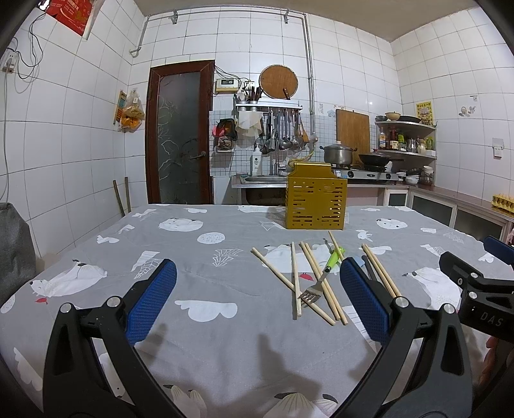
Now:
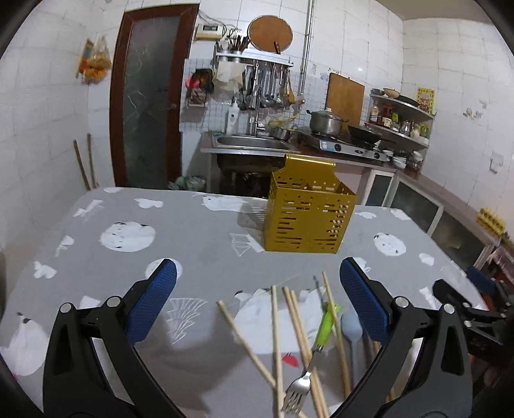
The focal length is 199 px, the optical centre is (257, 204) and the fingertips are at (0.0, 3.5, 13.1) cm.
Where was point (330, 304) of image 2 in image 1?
[336, 248]
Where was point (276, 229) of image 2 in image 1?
[292, 210]
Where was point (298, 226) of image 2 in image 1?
[307, 206]
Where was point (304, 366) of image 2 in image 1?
[317, 279]
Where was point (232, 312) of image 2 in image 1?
[262, 253]
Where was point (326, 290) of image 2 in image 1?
[333, 243]
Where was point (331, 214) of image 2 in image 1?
[330, 195]
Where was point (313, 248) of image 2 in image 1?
[323, 225]
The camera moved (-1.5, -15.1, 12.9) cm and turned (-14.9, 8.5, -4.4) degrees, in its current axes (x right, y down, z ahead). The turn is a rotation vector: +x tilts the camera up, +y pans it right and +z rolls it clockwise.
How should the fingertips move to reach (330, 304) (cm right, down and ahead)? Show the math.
Match in image 1: (336, 248)
Lens distortion: too large to triangulate
Estimated depth ≈ 25.4 cm
Right of the camera ≈ 10.8 cm
Down from the camera ≈ 14.7 cm
From the fingertips = (right, down, depth) - fingertips = (10.8, 14.7, 25.4) - (0.0, 3.5, 13.1) = (10.8, 11.2, 12.3) cm
Would closing now pinch that exact spot? no
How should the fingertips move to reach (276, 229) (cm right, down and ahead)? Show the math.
Match in image 1: (292, 210)
Lens distortion: small
Corrected for the turn = (292, 210) rotated by (14.9, -8.5, 4.4) degrees = (264, 159)
Parallax in y = 159 - 229 = -70 px
Pixels from centre = 159 - 204 = -45 px
Depth = (focal length × move down - pixels from centre × move ahead) / parallax = (199 × (-15.1) - (-45) × 12.9) / (-70) = (-3004.9 - (-580.5)) / (-70) = -2424.4 / (-70) = 34.6 cm
Right of the camera = (x - centre x) × depth / focal length = (276 - 257) × 34.6 / 199 = 3.3 cm
Down from the camera = (y - centre y) × depth / focal length = (229 - 204) × 34.6 / 199 = 4.3 cm
From the fingertips = (right, down, depth) - fingertips = (3.3, 4.3, 34.6) - (0.0, 3.5, 13.1) = (3.3, 0.8, 21.5) cm
Would closing now pinch that exact spot? no
